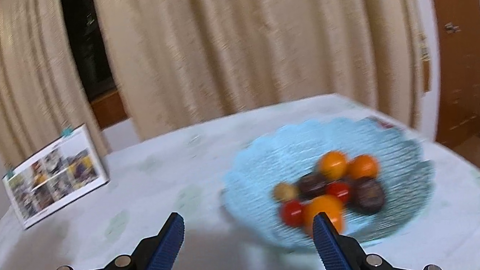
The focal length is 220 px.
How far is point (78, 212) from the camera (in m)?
0.342
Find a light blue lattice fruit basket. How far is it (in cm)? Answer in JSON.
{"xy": [282, 156], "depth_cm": 29.3}
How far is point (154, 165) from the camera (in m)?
0.430
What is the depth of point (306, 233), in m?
0.198
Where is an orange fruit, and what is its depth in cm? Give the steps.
Position in the image: (332, 165)
Endpoints: (324, 154), (344, 175)
Apparent size = sqrt((344 - 324)**2 + (175 - 154)**2) = 29 px
True size ~ 3.4 cm
Depth = focal length * true size / apparent size = 220 * 3.4 / 29 = 25.8 cm
